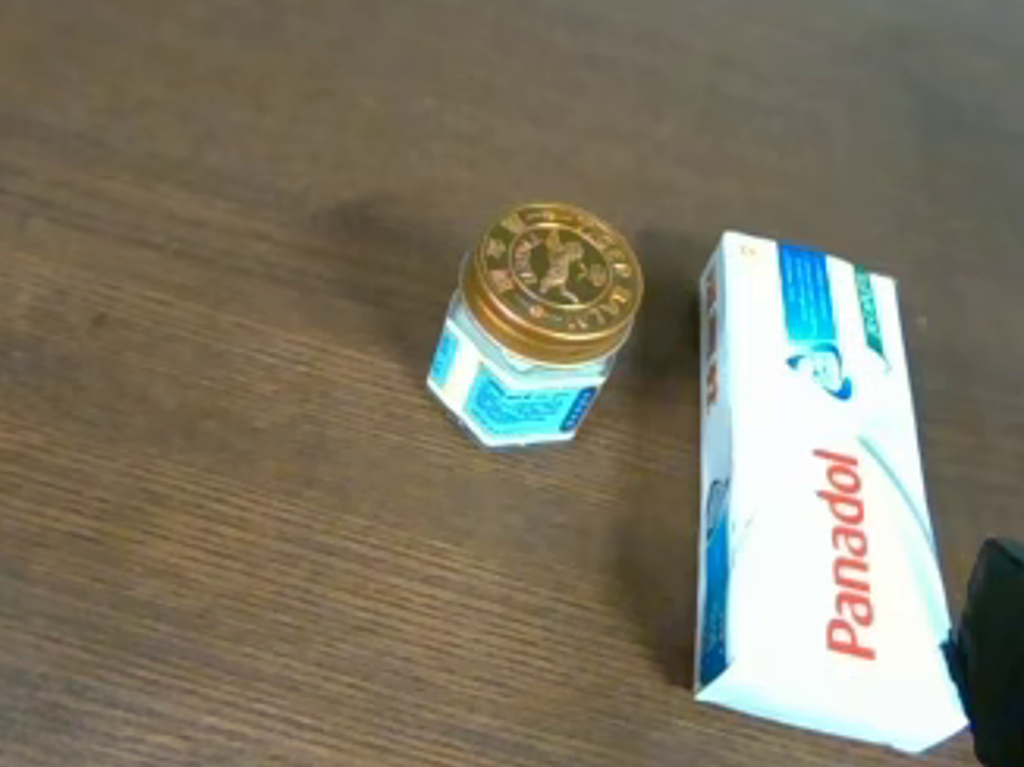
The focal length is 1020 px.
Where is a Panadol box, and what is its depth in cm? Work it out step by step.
Position in the image: (821, 579)
Opposite edges: (704, 490), (921, 493)
Size in the image = sqrt((921 - 704)^2 + (493 - 490)^2) = 217 px
Real size ≈ 5.0 cm
Depth = focal length * real size / size in the image = 1020 * 5.0 / 217 = 23.5 cm
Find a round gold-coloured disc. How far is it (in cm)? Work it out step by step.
Position in the image: (554, 271)
Opposite edges: (474, 251), (632, 314)
Size in the image = sqrt((632 - 474)^2 + (314 - 251)^2) = 170 px
Real size ≈ 3.7 cm
Depth = focal length * real size / size in the image = 1020 * 3.7 / 170 = 22.2 cm
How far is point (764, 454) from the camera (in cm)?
23.4
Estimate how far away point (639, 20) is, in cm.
38.7
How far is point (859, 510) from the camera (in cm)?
22.8
